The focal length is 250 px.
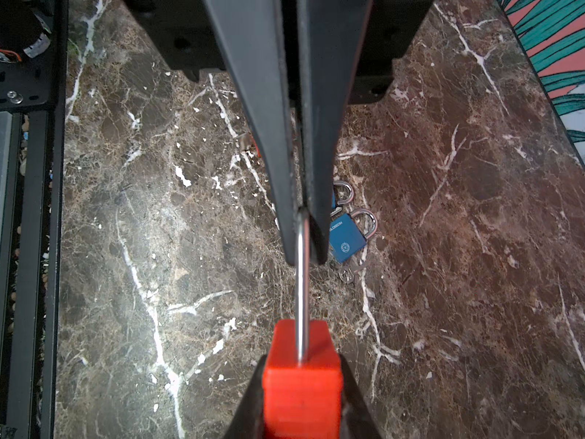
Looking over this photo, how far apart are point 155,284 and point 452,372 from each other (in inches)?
13.66

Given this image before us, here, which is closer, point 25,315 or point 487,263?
point 25,315

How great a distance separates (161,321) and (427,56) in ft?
1.70

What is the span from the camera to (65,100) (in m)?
0.34

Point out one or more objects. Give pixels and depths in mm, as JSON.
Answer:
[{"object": "blue padlock", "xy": [346, 237], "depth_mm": 291}, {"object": "key", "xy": [348, 274], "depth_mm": 293}]

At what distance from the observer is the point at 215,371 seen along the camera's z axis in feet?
0.85

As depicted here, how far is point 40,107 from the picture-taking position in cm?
32.4

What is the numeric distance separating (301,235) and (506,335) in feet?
1.15

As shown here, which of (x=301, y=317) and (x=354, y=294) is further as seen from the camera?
(x=354, y=294)

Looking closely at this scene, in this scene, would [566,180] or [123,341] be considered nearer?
[123,341]

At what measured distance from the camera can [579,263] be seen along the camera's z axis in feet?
1.03

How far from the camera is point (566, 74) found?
1.297 ft

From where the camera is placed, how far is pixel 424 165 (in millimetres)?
343

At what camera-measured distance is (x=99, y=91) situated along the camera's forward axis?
1.128ft

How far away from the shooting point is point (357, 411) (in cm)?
6.5

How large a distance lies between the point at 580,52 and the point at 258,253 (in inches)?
22.27

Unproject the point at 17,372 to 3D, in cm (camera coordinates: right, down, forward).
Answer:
(-27.3, 14.3, 24.9)

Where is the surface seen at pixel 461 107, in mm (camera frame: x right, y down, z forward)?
(258, -160, 374)
